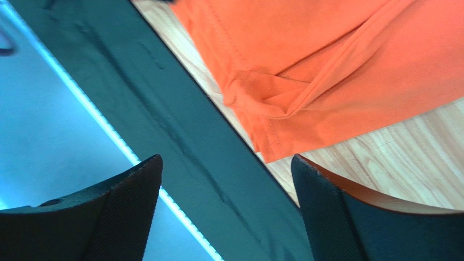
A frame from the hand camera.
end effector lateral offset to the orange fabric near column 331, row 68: 8 centimeters to the right
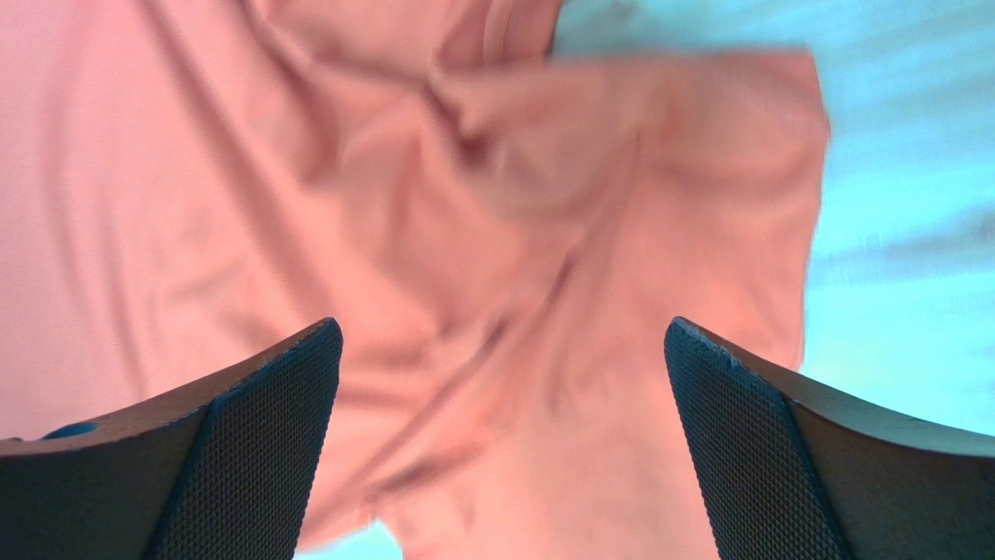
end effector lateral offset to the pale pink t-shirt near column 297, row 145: 10 centimeters to the left
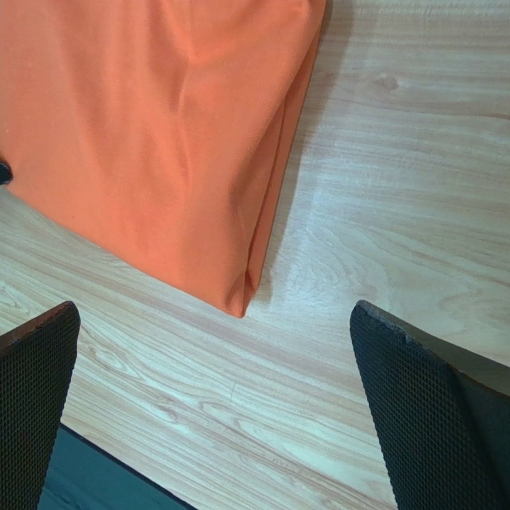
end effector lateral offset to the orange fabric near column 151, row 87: 3 centimeters to the left
